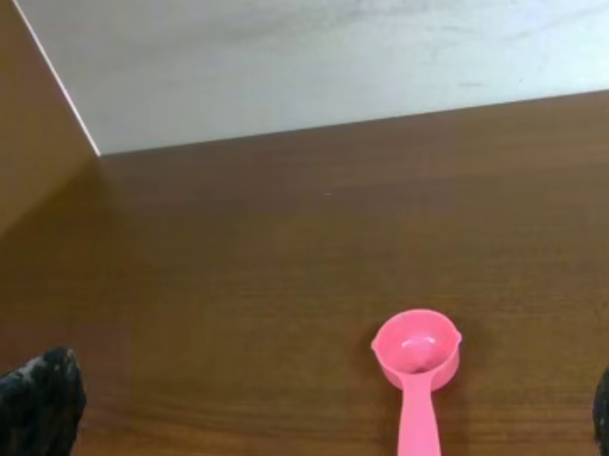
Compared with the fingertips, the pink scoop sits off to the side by 4.0cm to the right.
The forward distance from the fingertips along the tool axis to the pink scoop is 17.4cm.
